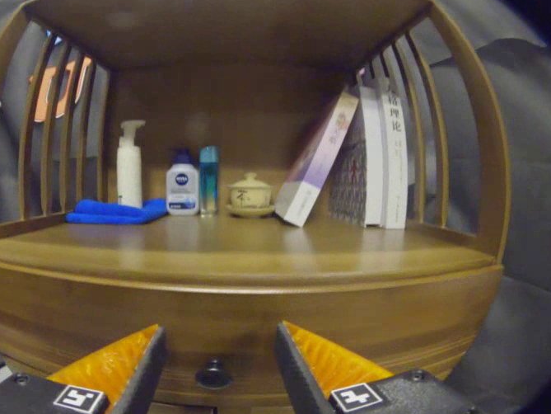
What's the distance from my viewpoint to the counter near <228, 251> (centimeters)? Roughly 22.3 centimeters.
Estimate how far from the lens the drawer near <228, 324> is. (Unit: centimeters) Roughly 14.8 centimeters.
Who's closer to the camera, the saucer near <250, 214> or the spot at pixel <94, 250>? The spot at pixel <94, 250>.
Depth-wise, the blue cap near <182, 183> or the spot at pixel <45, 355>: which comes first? The spot at pixel <45, 355>.
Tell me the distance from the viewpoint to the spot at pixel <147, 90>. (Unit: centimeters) Roughly 44.9 centimeters.
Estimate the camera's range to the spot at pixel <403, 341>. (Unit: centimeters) Roughly 17.2 centimeters.
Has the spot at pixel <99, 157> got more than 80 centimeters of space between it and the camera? No.
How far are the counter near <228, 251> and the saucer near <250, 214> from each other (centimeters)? Roughly 21.1 centimeters.
